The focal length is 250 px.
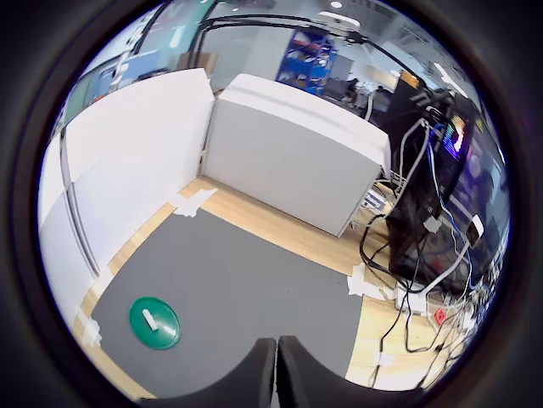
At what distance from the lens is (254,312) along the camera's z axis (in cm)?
32.0

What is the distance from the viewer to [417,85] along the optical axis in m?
0.431

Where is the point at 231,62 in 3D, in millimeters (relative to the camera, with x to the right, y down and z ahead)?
(-805, -2789, 3529)

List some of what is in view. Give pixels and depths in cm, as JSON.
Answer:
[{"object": "green lid", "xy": [154, 323], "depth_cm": 24.3}]

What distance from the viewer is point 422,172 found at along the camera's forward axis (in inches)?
17.00

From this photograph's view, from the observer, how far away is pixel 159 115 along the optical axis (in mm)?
296

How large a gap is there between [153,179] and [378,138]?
0.413 metres

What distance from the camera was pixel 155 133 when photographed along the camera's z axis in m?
0.309

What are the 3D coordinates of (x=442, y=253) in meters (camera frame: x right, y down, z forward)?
(0.383, 0.098, 0.384)

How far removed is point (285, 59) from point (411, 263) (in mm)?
4012

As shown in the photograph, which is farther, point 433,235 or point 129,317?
point 433,235

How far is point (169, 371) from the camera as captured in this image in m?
0.193

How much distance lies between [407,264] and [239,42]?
173.77 inches

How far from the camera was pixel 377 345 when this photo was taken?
0.301 m

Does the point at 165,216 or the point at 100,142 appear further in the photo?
the point at 165,216

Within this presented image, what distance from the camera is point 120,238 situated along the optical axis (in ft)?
1.028

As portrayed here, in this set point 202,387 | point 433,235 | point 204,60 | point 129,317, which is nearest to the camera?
point 202,387

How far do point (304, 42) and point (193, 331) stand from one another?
13.721 ft
